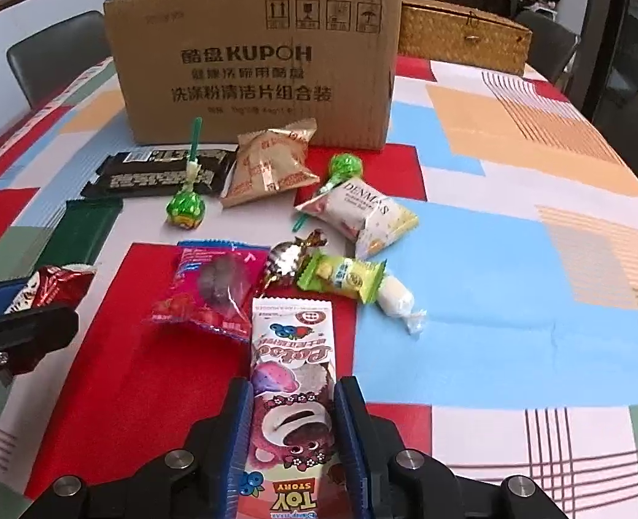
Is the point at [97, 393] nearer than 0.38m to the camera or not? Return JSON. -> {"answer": true}
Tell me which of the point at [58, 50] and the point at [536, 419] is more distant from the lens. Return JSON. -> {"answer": "point at [58, 50]"}
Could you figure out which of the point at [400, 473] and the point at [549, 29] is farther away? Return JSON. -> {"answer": "point at [549, 29]"}
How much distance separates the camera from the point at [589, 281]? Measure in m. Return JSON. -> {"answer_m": 0.221}
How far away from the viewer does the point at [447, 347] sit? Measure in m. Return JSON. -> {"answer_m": 0.185}
